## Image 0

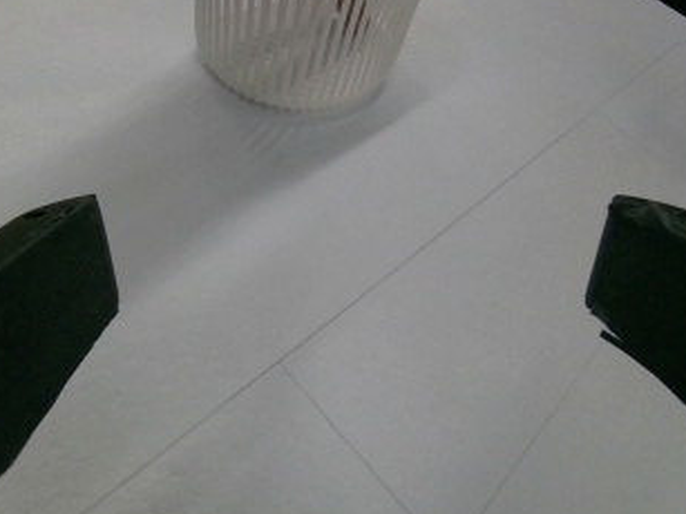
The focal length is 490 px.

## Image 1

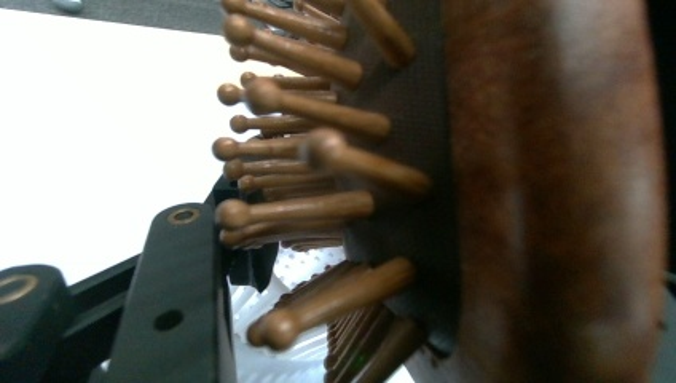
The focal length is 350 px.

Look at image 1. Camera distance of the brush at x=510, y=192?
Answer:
The distance between the lens and the brush at x=510, y=192 is 1.8 inches.
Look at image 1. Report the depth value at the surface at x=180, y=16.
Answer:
The surface at x=180, y=16 sits 54.2 inches from the camera.
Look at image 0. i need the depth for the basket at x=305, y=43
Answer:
Along the camera's viewing axis, the basket at x=305, y=43 is 9.3 inches out.
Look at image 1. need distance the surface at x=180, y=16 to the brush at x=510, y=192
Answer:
The surface at x=180, y=16 and the brush at x=510, y=192 sit about 64.7 inches from each other.
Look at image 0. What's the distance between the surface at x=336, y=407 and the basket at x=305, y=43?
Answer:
The distance of the surface at x=336, y=407 from the basket at x=305, y=43 is about 6.7 inches.
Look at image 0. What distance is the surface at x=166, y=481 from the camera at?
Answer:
From the lens, the surface at x=166, y=481 is about 6.3 inches away.
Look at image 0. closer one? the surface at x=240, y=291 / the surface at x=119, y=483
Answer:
Of the surface at x=240, y=291 and the surface at x=119, y=483, the lower depth value goes to the surface at x=119, y=483.
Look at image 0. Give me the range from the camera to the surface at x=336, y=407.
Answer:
The z-distance from the camera to the surface at x=336, y=407 is 7.5 inches.
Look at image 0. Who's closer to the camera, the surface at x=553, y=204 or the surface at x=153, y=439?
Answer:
Depth-wise, of the surface at x=553, y=204 and the surface at x=153, y=439, the nearer is the surface at x=153, y=439.
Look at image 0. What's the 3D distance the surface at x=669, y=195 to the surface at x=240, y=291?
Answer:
The segment joining the surface at x=669, y=195 and the surface at x=240, y=291 has a length of 11.4 inches.
